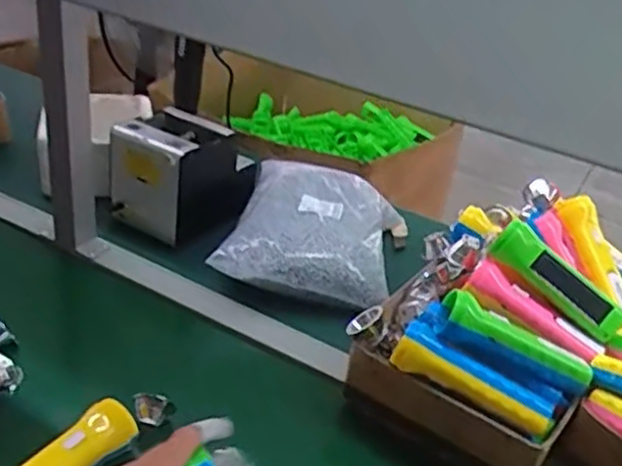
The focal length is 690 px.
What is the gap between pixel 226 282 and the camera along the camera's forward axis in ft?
2.816

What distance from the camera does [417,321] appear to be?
685mm

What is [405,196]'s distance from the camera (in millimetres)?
1360

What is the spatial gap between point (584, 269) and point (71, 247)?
66.1 centimetres

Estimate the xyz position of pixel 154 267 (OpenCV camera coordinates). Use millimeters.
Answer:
(-204, 45, 896)

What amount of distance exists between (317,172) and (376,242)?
0.188 m

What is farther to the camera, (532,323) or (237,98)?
(237,98)

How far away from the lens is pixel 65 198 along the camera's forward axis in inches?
39.38

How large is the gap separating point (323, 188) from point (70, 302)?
0.404 m

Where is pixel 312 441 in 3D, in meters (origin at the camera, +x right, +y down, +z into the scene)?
(0.002, 0.230, 0.761)

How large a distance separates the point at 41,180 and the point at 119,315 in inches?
9.38

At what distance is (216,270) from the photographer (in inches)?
33.45

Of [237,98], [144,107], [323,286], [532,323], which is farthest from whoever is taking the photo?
[237,98]

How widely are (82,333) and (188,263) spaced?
256mm

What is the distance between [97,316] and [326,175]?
391 millimetres

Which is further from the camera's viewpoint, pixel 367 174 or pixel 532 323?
pixel 367 174

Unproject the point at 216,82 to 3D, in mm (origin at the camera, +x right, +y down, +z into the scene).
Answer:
(-164, -263, 1206)

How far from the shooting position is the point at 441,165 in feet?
4.568

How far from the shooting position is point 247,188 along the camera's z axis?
103.0 centimetres

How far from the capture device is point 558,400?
68.6 centimetres

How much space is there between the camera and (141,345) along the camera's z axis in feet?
3.259

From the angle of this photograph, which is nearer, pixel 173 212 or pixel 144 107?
pixel 173 212

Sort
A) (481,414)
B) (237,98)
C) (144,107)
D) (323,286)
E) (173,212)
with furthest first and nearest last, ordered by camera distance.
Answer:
1. (237,98)
2. (144,107)
3. (173,212)
4. (323,286)
5. (481,414)
